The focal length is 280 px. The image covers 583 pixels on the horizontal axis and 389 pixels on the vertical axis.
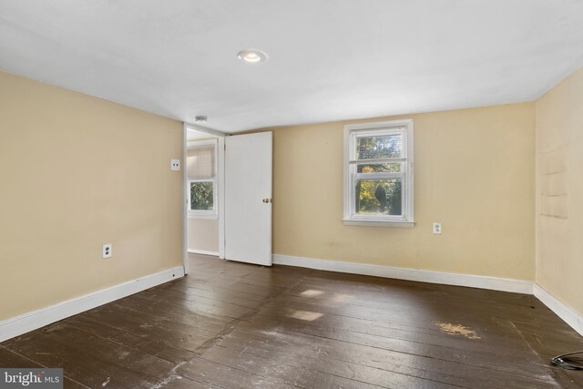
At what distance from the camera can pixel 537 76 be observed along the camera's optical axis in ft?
7.65

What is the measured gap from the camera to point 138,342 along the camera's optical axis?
211cm

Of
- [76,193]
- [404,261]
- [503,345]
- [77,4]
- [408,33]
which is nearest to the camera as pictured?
[77,4]

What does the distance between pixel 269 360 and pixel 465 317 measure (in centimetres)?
179

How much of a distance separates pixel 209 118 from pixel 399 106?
2317 mm

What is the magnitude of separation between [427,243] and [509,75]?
193 centimetres

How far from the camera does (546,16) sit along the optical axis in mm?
1535

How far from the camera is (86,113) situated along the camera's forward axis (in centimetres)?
272

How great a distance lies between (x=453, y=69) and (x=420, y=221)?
6.06 feet

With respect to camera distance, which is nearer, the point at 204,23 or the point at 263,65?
the point at 204,23

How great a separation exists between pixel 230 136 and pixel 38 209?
8.61ft

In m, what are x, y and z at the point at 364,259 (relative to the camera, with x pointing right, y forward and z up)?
(0.97, 3.75, -0.86)

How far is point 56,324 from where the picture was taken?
7.83 feet

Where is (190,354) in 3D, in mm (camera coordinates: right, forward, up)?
(-689, 1941, -1097)

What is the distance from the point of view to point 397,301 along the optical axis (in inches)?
112

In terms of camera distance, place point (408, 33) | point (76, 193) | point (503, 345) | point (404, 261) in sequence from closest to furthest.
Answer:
point (408, 33)
point (503, 345)
point (76, 193)
point (404, 261)

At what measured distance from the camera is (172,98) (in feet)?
9.36

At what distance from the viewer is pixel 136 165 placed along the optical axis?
3201 millimetres

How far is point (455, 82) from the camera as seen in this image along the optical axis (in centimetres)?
246

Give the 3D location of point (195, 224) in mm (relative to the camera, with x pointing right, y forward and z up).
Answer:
(-1742, 5141, -545)

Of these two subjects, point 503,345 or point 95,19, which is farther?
point 503,345

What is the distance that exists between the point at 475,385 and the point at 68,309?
3178 mm
